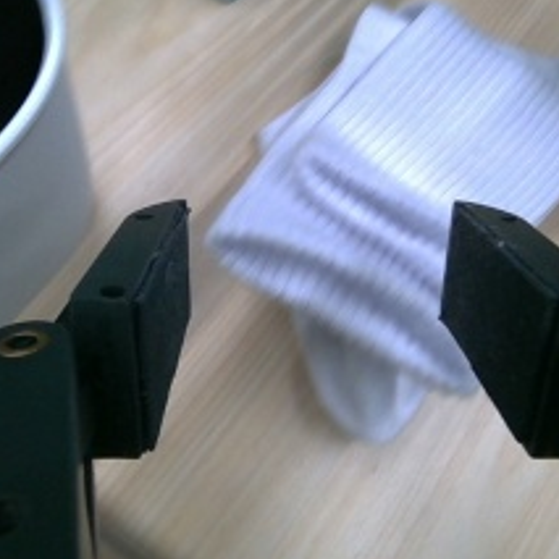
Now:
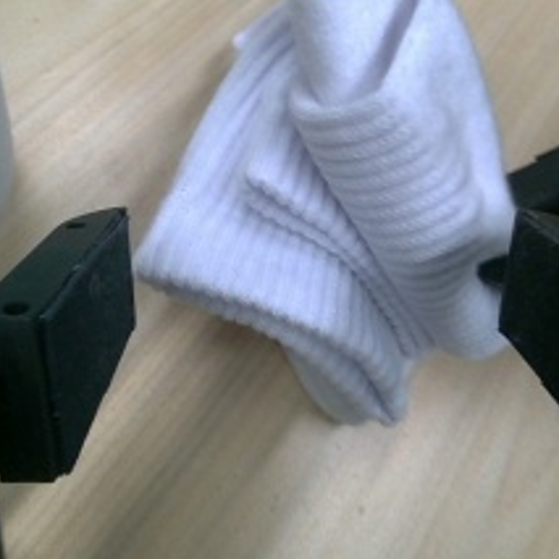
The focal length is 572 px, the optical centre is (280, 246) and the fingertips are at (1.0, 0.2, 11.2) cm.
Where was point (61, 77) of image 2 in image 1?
[126, 123]
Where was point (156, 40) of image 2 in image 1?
[200, 88]
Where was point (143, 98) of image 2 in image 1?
[190, 136]
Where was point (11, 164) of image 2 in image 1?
[91, 193]
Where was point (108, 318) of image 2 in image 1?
[176, 306]
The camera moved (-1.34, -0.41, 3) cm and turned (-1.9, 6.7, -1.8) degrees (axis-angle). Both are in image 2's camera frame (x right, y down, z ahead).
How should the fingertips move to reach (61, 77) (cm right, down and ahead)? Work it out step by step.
In image 1: (126, 123)
Lens distortion: small
With the camera's turn undone = (126, 123) rotated by (1.9, -6.7, 1.8) degrees = (55, 92)
Disparity in y = 92 - 77 = 15 px
Pixels from centre = 92 - 246 = -154 px
Depth = (focal length * move down - pixels from centre * move ahead) / disparity = (572 * (-0.41) - (-154) * 3) / 15 = (-234.52 - (-462)) / 15 = 227.48 / 15 = 15.2 cm
Right of the camera = (x - centre x) * depth / focal length = (61 - 280) * 15.2 / 572 = -5.8 cm
Down from the camera = (y - centre y) * depth / focal length = (77 - 246) * 15.2 / 572 = -4.5 cm
Offset = (right, down, depth) - fingertips = (-5.8, -4.5, 15.2) - (1.0, 0.2, 11.2) = (-6.8, -4.7, 4.0) cm
If I closed now, would that point be between the fingertips? no
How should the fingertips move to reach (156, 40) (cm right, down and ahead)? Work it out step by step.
In image 1: (200, 88)
Lens distortion: small
With the camera's turn undone = (200, 88) rotated by (1.9, -6.7, 1.8) degrees = (135, 60)
Disparity in x = 135 - 156 = -21 px
Pixels from centre = 135 - 280 = -145 px
Depth = (focal length * move right - pixels from centre * move ahead) / disparity = (572 * (-1.34) - (-145) * 3) / (-21) = (-766.48 - (-435)) / (-21) = -331.48 / (-21) = 15.8 cm
Right of the camera = (x - centre x) * depth / focal length = (156 - 280) * 15.8 / 572 = -3.4 cm
Down from the camera = (y - centre y) * depth / focal length = (40 - 246) * 15.8 / 572 = -5.7 cm
Offset = (right, down, depth) - fingertips = (-3.4, -5.7, 15.8) - (1.0, 0.2, 11.2) = (-4.4, -5.9, 4.6) cm
If I closed now, would that point be between the fingertips? no
